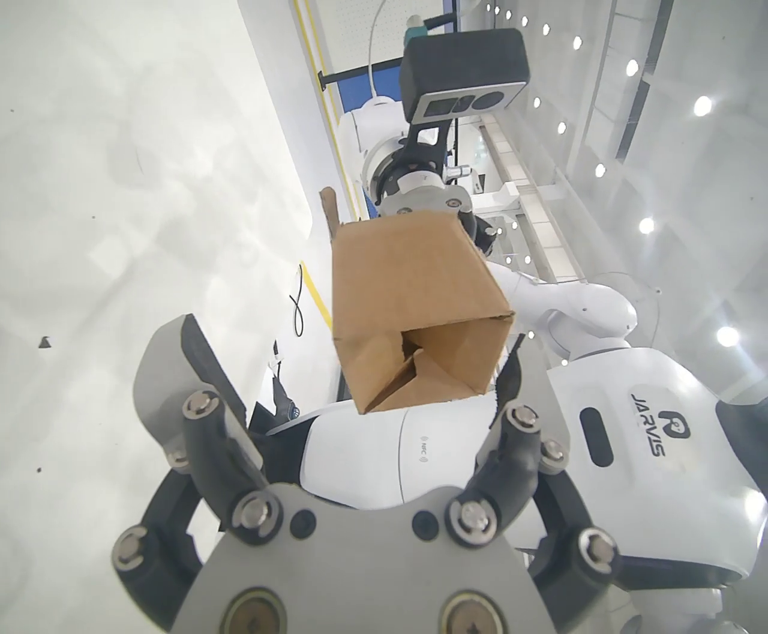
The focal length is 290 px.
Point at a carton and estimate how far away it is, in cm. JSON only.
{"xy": [414, 299], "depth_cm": 13.5}
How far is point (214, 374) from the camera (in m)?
0.09
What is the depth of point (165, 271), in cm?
27.9
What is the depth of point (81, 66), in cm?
19.3
